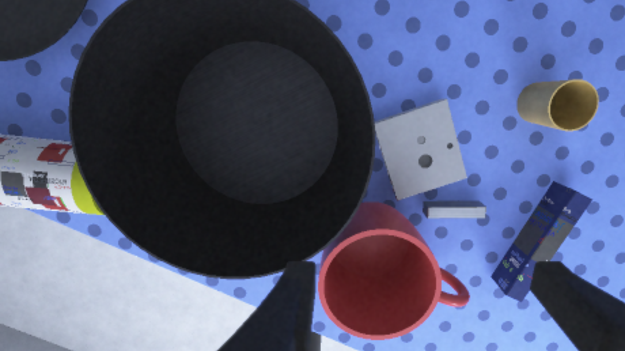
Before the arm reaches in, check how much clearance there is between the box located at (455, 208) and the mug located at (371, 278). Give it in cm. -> about 1.4 cm
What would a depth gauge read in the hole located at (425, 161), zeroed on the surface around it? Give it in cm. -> about 1.1 cm
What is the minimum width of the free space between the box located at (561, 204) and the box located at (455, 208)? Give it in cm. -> about 5.1 cm
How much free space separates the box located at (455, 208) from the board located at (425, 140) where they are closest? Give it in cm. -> about 1.4 cm
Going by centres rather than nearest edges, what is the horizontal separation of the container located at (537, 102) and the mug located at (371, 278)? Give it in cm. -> about 20.5 cm
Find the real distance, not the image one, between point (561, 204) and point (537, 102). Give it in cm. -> about 9.9 cm
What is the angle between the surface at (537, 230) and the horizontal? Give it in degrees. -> about 90 degrees
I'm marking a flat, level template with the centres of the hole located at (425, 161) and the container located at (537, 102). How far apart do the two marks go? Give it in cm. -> about 11.6 cm
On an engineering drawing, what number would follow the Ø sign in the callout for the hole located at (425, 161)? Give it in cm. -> about 1.3 cm
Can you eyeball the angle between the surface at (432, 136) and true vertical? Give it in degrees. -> about 89 degrees
